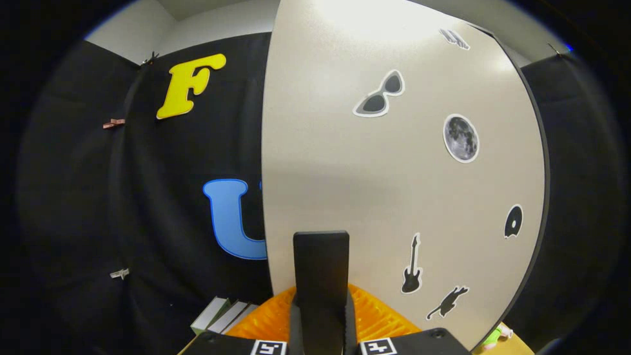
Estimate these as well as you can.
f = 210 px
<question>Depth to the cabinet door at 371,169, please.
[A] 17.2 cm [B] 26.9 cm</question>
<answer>A</answer>
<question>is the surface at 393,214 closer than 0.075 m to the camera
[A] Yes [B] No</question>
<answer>B</answer>
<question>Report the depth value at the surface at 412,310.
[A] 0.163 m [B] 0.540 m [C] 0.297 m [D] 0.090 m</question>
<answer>A</answer>
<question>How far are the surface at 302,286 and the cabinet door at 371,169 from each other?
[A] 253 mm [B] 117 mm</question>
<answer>B</answer>
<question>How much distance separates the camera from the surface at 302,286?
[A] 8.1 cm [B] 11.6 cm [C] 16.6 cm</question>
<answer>B</answer>
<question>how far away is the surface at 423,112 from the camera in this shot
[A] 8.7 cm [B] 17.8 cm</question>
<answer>B</answer>
